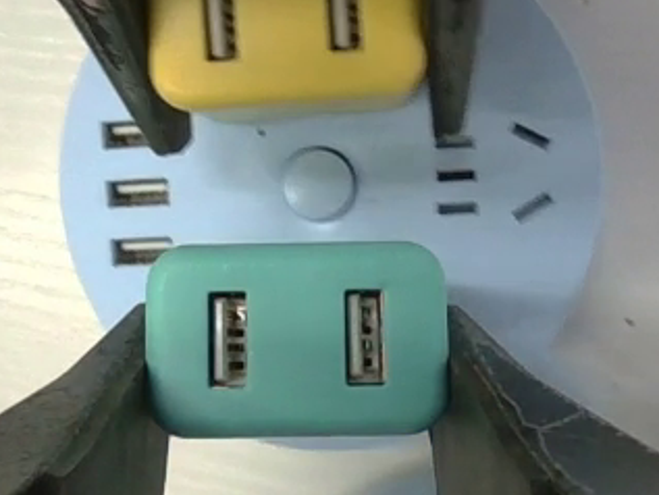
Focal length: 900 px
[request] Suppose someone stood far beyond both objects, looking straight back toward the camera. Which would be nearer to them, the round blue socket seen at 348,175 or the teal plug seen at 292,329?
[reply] the round blue socket
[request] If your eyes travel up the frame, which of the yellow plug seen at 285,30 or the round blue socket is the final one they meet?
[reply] the yellow plug
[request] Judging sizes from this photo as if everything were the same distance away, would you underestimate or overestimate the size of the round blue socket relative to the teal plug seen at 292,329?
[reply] underestimate
